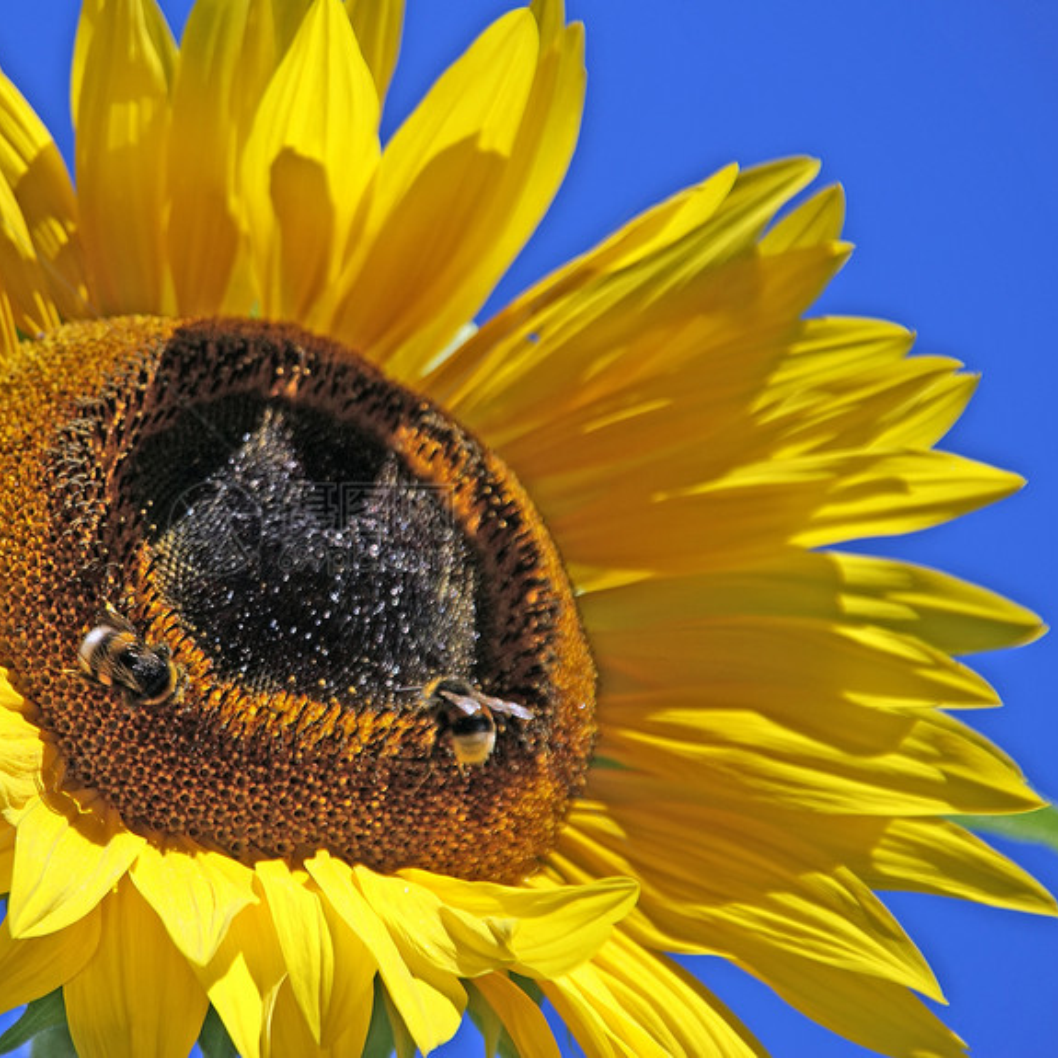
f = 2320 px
Operator: Am I right that the yellow petal at (825, 600) is wider than 10 millimeters? Answer yes or no.
Robot: yes
Operator: Checking: how far is the flower center disc from my camera right now?
Robot: The depth is 433 millimeters.
